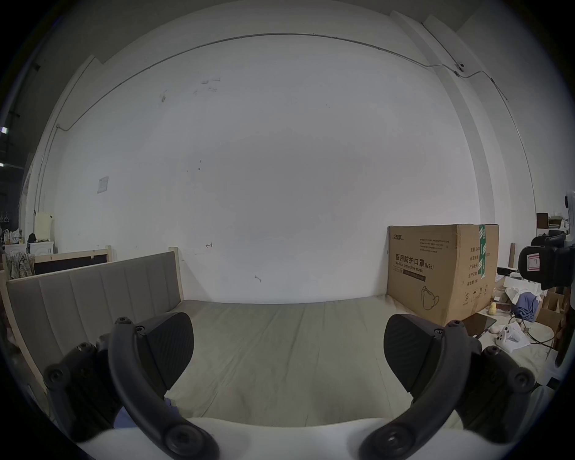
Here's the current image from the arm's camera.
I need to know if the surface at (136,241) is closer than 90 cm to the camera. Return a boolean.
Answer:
False
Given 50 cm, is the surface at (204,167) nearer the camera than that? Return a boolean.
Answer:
False
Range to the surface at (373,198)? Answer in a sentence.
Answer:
The surface at (373,198) lies at roughly 111.3 cm from the camera.
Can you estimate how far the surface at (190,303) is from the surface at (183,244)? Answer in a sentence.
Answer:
The estimated distance from the surface at (190,303) to the surface at (183,244) is 41.7 cm.
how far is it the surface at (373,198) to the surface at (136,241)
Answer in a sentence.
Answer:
The direct distance between the surface at (373,198) and the surface at (136,241) works out to 189.2 cm.
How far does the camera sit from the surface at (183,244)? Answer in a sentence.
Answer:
Seen from the camera, the surface at (183,244) lies at a depth of 110.3 cm.
